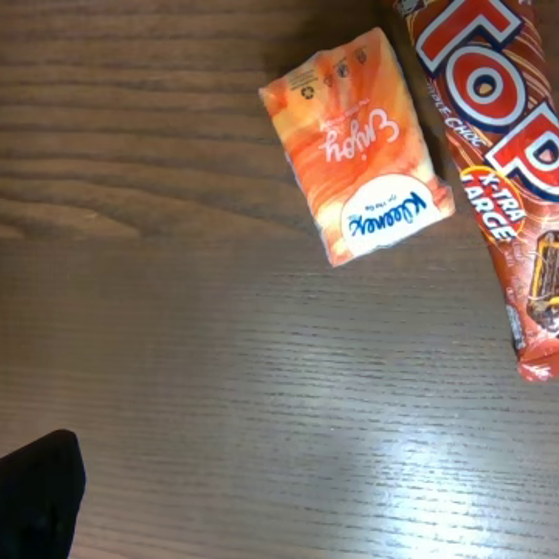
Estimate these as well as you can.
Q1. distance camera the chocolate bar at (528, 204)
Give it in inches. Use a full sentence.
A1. The camera sees the chocolate bar at (528, 204) at a depth of 7.4 in.

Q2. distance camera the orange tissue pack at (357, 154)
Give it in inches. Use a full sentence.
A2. The camera sees the orange tissue pack at (357, 154) at a depth of 7.2 in.

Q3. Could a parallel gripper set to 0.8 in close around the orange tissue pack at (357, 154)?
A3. No.

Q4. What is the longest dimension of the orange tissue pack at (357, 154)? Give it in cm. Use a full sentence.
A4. Based on the photo, the length of the orange tissue pack at (357, 154) is estimated at 7.4 cm.

